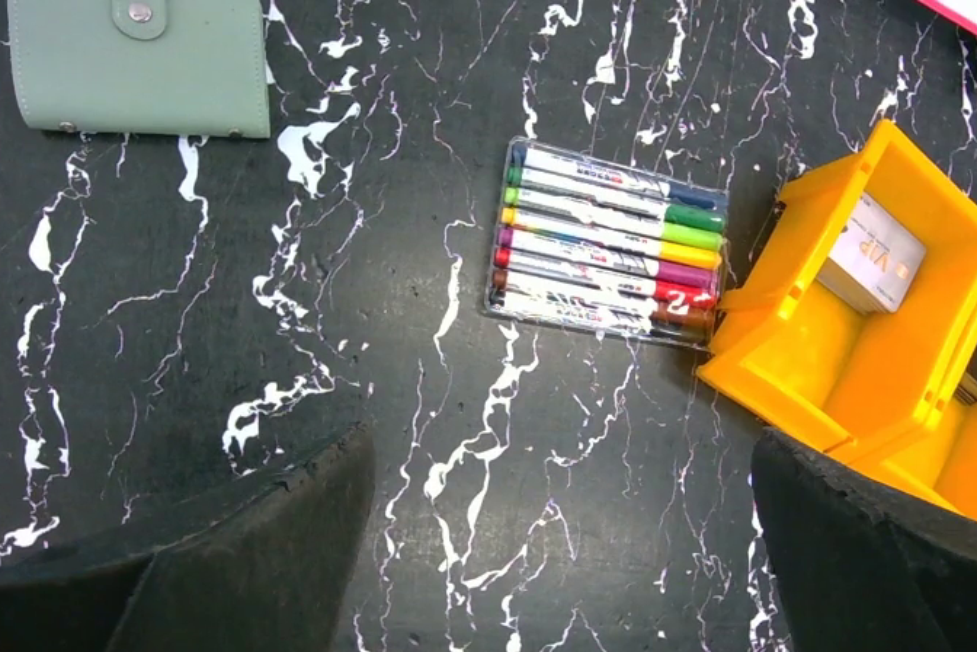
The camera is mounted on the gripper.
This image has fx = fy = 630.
range to the grey-green folding wallet near (149,66) from gripper tips ... 29.6 centimetres.
